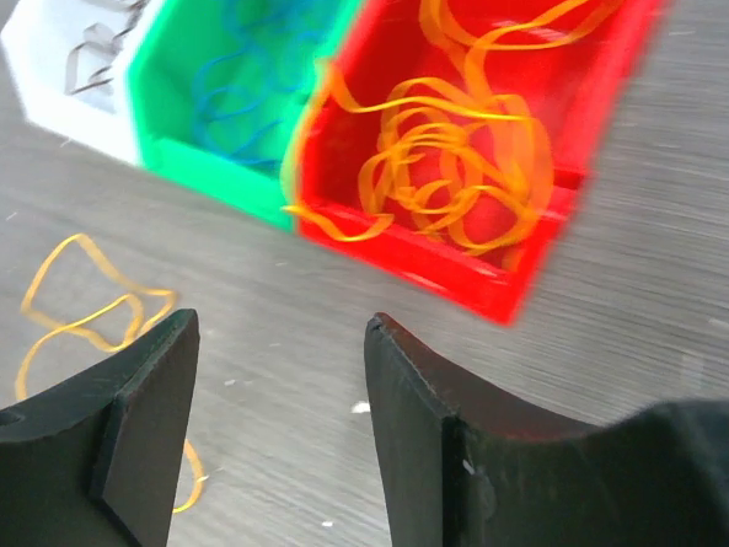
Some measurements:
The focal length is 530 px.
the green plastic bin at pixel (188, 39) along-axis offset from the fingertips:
22.7 cm.
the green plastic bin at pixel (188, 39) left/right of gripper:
Left.
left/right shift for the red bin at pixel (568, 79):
Right 15.6 cm.
